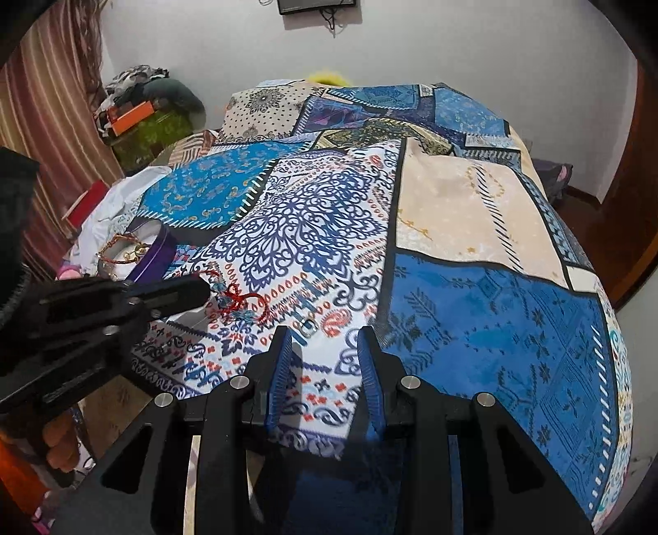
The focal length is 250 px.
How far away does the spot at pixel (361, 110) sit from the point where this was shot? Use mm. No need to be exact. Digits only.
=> 546
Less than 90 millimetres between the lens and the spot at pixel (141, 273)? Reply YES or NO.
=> NO
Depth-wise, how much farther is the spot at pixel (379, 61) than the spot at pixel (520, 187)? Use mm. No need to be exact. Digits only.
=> 746
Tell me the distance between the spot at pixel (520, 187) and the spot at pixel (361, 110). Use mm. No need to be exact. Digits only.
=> 465
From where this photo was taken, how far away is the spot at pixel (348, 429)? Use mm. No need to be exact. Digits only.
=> 87
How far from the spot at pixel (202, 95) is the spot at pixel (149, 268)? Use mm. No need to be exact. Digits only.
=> 1715
